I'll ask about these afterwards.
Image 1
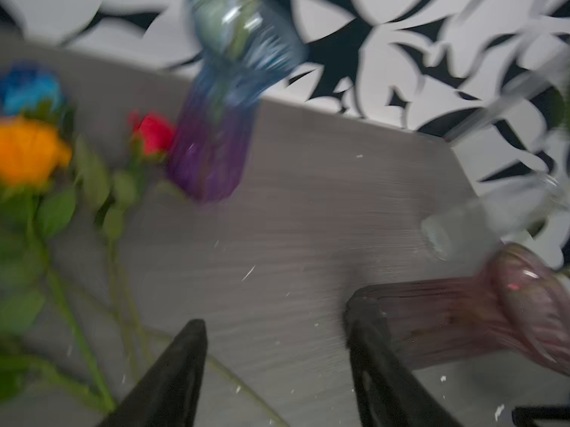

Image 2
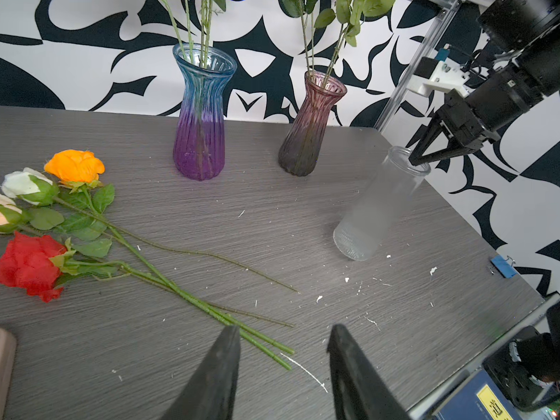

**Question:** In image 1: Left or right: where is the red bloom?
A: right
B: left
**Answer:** B

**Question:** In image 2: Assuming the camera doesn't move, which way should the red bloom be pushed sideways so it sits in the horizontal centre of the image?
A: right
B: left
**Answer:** A

